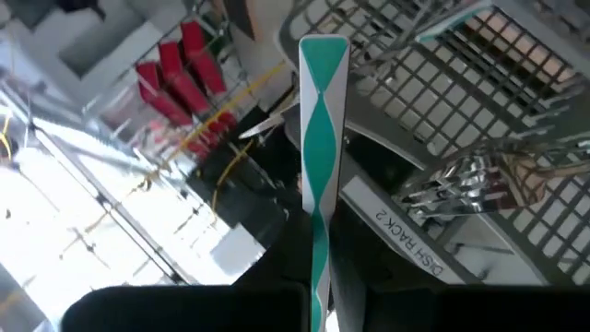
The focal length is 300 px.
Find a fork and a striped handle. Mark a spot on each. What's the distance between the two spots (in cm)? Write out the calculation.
Fork: at (490, 179), depth ≈ 16.2 cm
Striped handle: at (324, 49), depth ≈ 8.3 cm
Difference across the image ≈ 10.6 cm
Depth difference = 16.2 - 8.3 = 7.9 cm
Distance = √(difference across the image² + depth difference²) = √(10.6² + 7.9²) = 13.2 cm
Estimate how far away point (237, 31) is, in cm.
303.3
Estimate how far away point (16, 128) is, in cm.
339.9
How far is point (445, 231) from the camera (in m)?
2.382
